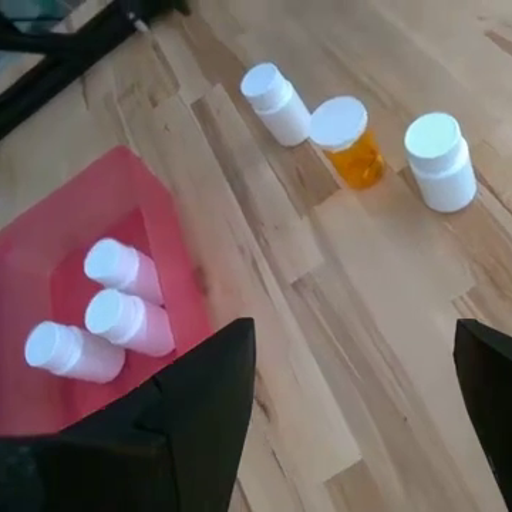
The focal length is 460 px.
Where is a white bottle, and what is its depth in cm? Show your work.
Location: (270, 93)
Edges: (253, 68), (302, 140)
Size in the image = √((302 − 253)² + (140 − 68)²) = 87 px
Actual size ≈ 7.5 cm
Distance = focal length × actual size / size in the image = 460 × 7.5 / 87 = 39.7 cm
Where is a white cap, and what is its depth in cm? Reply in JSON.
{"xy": [340, 115], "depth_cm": 34.1}
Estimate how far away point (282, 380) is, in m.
0.347
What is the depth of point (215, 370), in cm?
7.8
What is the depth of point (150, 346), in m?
0.373
